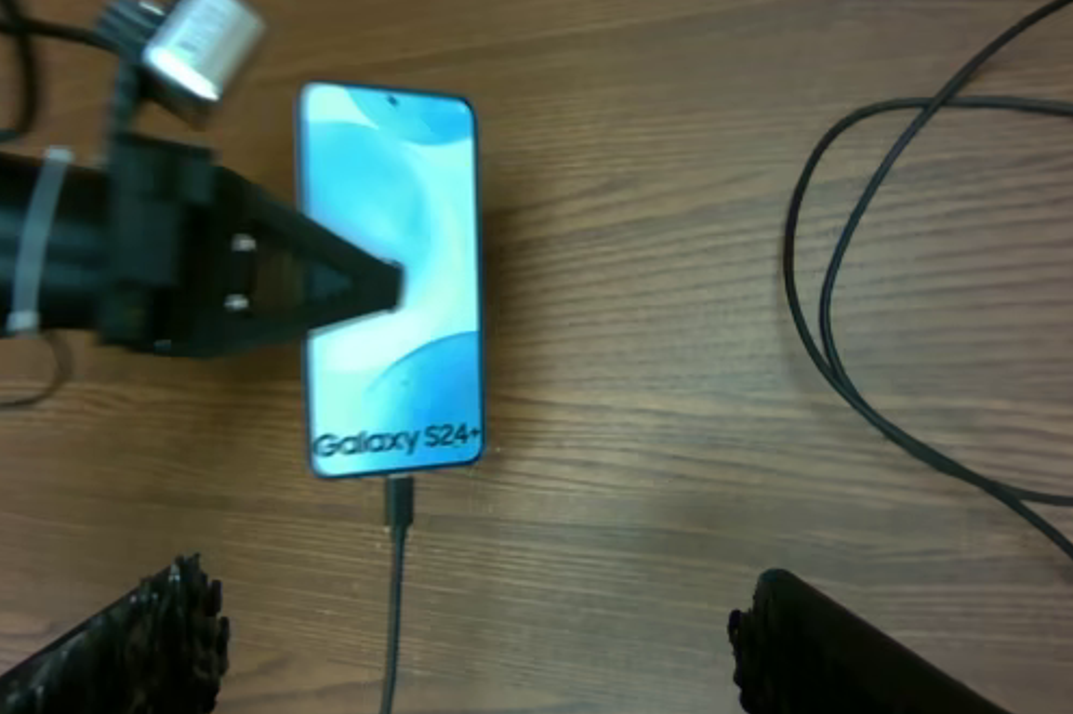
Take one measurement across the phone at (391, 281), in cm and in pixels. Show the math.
Actual size ≈ 15.5 cm
Edges: (386, 90), (396, 472)
Size in pixels = √((396 − 386)² + (472 − 90)²) = 382 px
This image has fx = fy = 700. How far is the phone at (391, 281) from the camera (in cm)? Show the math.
Distance = focal length × actual size ÷ size in pixels = 700 × 15.5 ÷ 382 = 28.4 cm
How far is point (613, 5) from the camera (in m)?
0.413
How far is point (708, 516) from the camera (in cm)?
36.0
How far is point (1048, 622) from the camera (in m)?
0.312
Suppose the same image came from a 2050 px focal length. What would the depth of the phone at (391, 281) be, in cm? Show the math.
Distance = focal length × actual size ÷ size in pixels = 2050 × 15.5 ÷ 382 = 83.2 cm
